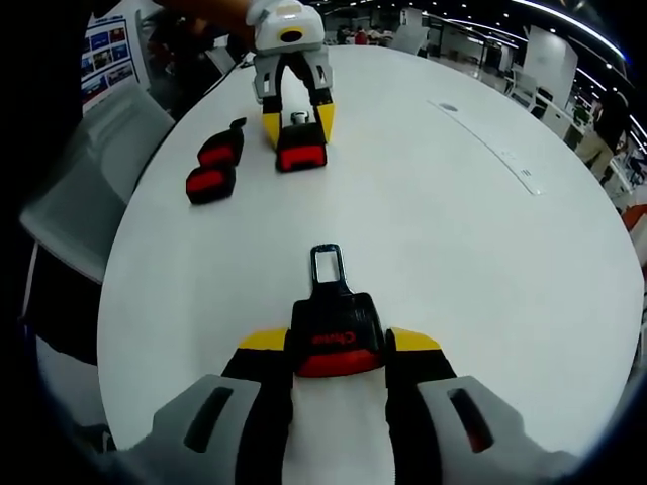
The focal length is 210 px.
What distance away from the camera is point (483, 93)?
47.6 cm

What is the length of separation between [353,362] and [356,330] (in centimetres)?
1.7

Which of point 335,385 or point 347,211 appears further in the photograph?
point 347,211

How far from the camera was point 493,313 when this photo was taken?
12.2 cm

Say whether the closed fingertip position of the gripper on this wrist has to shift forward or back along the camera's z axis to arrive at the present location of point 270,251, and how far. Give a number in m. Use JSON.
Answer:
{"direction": "forward", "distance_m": 0.039}

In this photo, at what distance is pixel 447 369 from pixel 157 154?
52.6 centimetres

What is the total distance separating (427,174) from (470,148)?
0.130m

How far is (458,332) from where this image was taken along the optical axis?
11.9cm

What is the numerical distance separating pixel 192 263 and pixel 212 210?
2.40 inches

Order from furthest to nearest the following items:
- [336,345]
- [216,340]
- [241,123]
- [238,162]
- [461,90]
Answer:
[461,90]
[241,123]
[238,162]
[216,340]
[336,345]

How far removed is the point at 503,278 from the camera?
5.39 inches

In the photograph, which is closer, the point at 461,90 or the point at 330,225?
the point at 330,225

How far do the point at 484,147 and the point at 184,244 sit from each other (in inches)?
16.90

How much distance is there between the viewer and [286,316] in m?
0.135

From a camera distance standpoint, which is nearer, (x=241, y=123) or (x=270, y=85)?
(x=270, y=85)

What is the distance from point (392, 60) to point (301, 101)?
0.618 metres

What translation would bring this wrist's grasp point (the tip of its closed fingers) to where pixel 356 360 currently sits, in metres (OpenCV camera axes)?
(0.010, 0.000, -0.030)

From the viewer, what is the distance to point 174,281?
0.494 feet

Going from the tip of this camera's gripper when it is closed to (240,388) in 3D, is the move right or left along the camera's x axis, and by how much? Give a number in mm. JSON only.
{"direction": "left", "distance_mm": 33}

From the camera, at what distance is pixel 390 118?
29.3cm

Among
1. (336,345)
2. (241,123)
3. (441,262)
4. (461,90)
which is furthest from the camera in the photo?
(461,90)

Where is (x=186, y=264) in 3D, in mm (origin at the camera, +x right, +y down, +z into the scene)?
(-128, 23, 161)

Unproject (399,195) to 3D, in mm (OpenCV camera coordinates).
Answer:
(66, -41, 192)

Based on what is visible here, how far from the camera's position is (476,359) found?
10.5 centimetres

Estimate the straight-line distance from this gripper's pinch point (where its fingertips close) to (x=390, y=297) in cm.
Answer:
4.5

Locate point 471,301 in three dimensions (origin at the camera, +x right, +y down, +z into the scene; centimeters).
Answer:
(10.7, 4.7, 13.0)

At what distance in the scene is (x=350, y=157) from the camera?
231 mm
